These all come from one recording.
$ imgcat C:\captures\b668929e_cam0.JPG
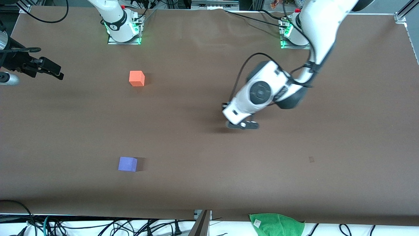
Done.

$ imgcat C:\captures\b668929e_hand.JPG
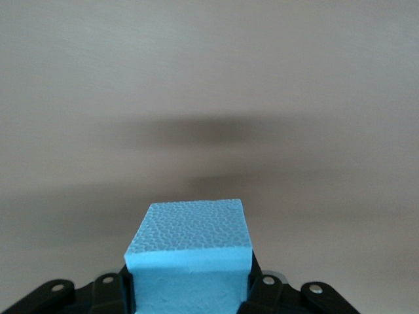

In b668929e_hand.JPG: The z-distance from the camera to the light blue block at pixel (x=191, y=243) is 12.4 cm.
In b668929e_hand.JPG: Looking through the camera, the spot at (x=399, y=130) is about 30.1 cm away.
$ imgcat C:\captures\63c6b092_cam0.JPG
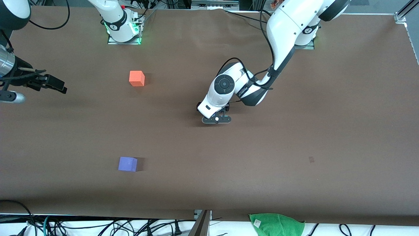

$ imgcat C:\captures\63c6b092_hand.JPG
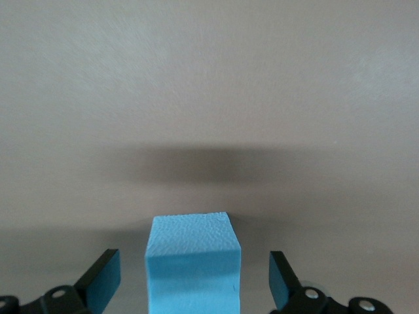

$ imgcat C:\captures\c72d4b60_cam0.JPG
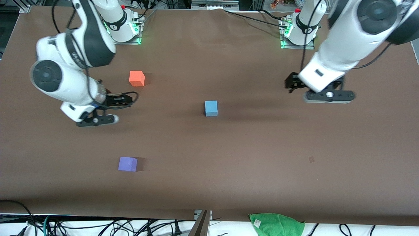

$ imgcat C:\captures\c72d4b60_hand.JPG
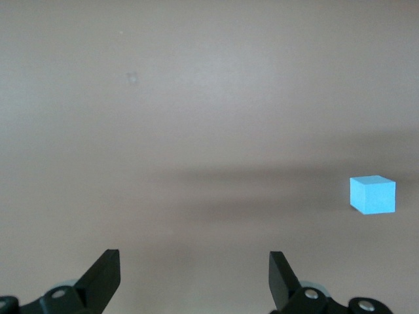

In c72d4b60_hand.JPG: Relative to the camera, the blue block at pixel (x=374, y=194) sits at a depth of 49.6 cm.
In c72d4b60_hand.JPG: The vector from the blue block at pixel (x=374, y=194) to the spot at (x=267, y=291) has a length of 33.3 cm.
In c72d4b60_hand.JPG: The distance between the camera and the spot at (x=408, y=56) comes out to 49.5 cm.
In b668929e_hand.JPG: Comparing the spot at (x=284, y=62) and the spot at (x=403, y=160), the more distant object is the spot at (x=403, y=160).
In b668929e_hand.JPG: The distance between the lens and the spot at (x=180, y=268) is 12.0 cm.
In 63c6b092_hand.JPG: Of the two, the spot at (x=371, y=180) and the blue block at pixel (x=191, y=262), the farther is the spot at (x=371, y=180).
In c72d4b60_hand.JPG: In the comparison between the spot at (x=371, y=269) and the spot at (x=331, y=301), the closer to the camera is the spot at (x=331, y=301).
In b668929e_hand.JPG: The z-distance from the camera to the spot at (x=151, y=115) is 25.8 cm.
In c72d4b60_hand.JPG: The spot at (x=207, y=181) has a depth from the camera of 56.5 cm.
